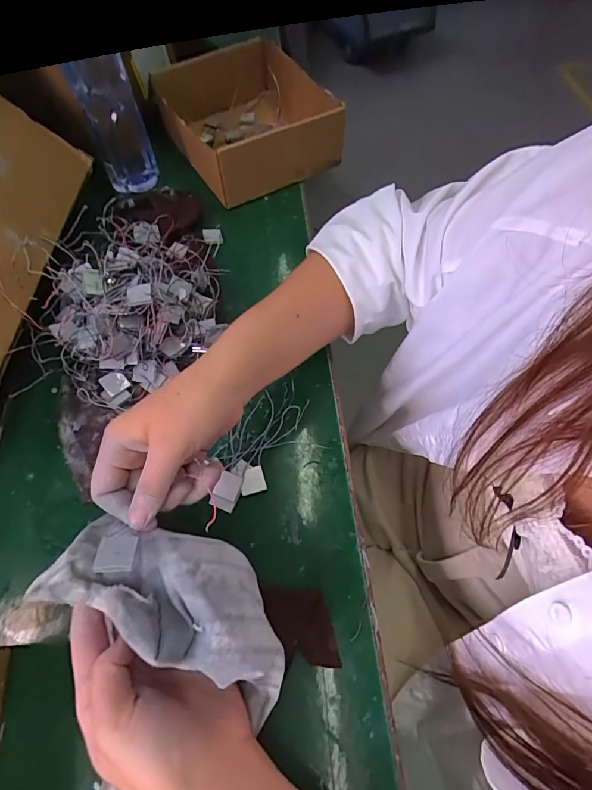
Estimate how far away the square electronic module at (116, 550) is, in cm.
22.6
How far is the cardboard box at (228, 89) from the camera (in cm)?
50.9
